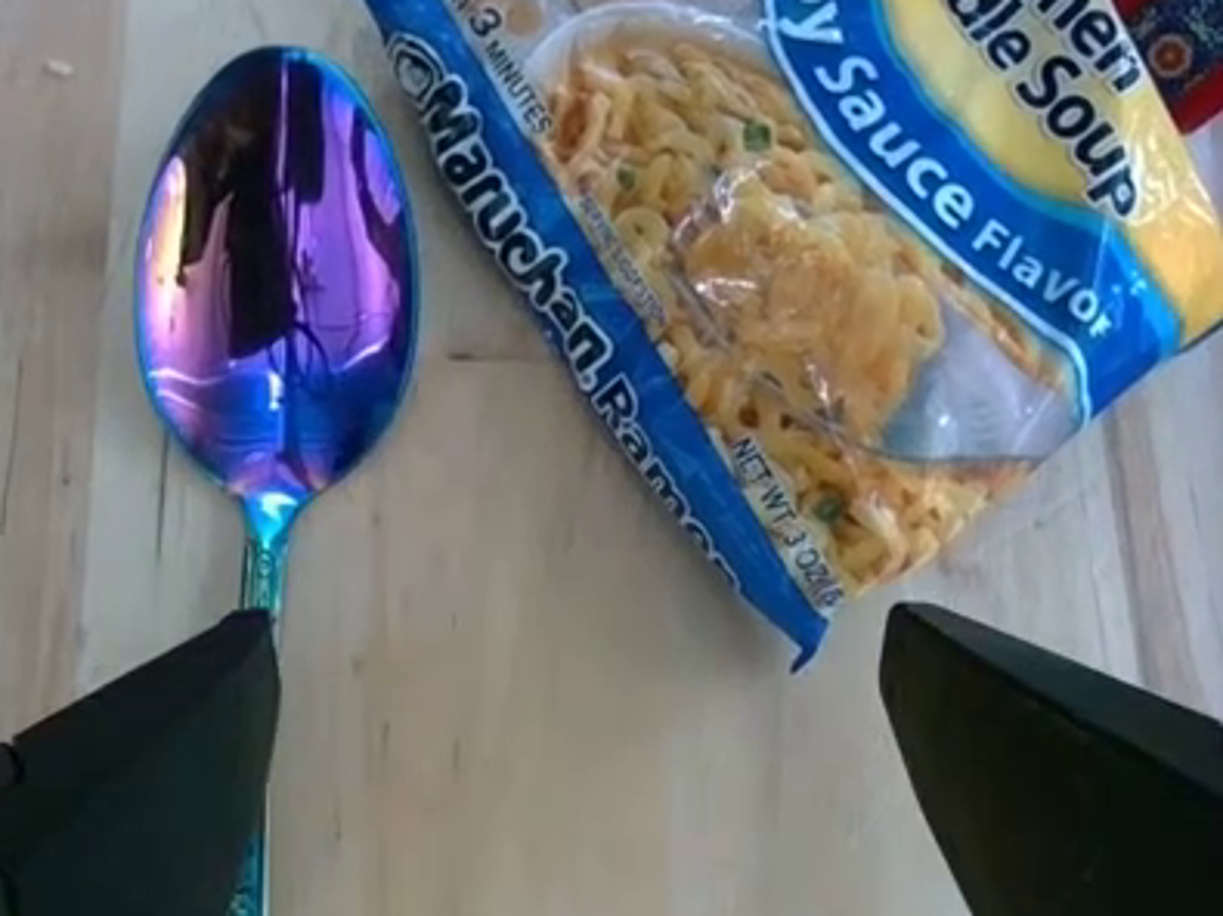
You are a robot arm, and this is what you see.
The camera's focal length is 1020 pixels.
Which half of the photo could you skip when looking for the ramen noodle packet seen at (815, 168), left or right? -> left
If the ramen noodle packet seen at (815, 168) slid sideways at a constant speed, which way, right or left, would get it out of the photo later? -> left
